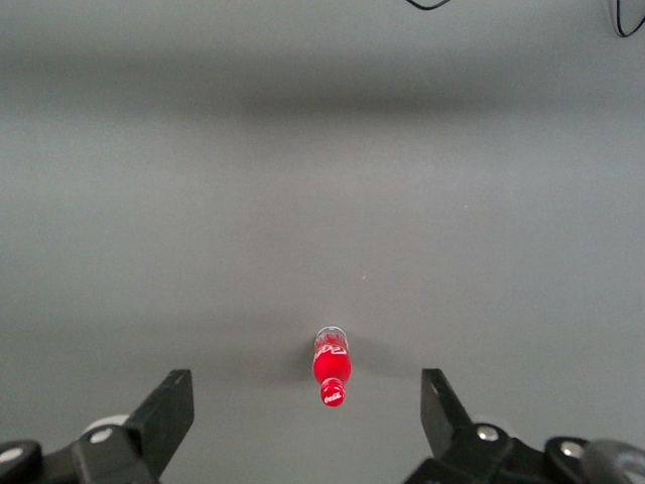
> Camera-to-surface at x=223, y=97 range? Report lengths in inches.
23.8 inches
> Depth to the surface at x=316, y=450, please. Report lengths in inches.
26.2 inches
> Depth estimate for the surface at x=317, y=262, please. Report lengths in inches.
24.8 inches
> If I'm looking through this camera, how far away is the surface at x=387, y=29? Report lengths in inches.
23.4 inches
